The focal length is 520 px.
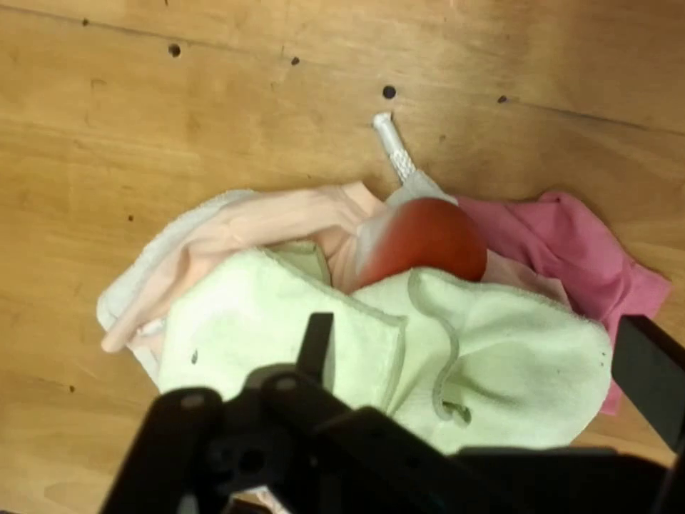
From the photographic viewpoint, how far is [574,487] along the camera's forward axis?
85mm

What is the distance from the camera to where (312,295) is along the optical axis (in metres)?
0.30

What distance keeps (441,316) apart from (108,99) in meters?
0.31

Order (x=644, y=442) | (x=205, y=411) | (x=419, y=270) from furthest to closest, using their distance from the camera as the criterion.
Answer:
(x=644, y=442) > (x=419, y=270) > (x=205, y=411)

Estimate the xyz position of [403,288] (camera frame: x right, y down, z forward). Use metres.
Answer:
(0.032, 0.016, 0.267)

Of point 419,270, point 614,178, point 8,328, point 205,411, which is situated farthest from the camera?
point 8,328

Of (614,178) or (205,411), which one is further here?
(614,178)

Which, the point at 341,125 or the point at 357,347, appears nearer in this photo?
the point at 357,347

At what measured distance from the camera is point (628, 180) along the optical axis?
34.7 cm

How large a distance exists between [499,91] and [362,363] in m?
0.21

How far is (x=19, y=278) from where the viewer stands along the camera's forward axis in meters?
0.47

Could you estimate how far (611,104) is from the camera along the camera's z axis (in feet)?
1.11

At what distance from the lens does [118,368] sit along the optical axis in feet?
1.53

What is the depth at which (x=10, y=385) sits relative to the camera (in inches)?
19.48

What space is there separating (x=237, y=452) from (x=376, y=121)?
289 mm

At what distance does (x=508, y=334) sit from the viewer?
0.30 meters

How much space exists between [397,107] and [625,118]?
0.15m

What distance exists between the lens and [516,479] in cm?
8.7

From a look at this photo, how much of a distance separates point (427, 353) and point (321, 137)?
0.603 feet

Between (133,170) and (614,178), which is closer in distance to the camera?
(614,178)

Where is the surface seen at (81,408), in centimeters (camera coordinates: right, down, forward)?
(-23.3, 13.6, 48.6)

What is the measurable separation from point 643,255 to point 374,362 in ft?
0.71

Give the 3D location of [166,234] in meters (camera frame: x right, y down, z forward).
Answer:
(-0.131, -0.017, 0.403)
